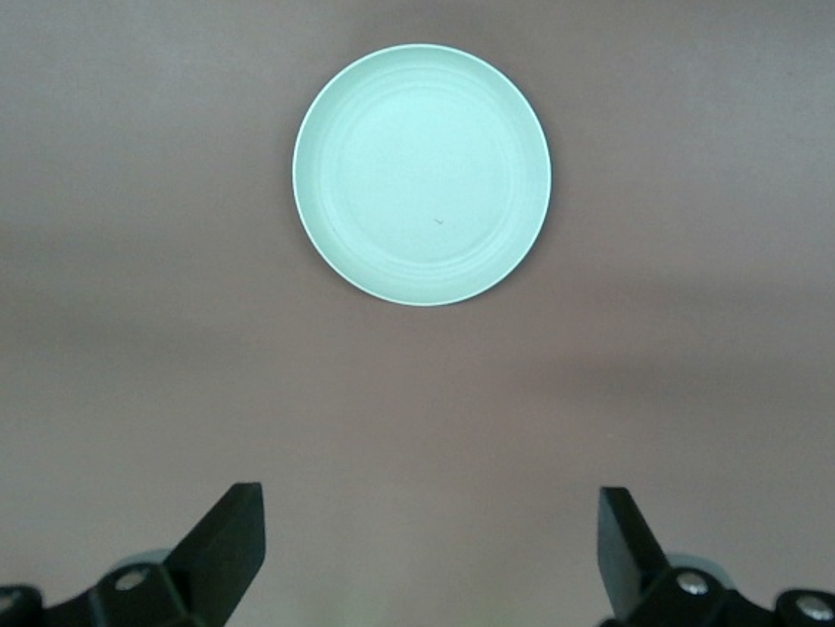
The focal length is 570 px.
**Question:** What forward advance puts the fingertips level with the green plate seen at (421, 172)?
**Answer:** Around 37.0 cm.

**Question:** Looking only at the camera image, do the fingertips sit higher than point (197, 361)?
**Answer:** No.

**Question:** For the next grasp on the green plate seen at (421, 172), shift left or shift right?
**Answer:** Left.

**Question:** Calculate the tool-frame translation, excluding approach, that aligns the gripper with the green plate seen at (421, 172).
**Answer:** Left 3.4 cm / up 12.6 cm.

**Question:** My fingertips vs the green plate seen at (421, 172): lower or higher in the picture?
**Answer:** Lower.

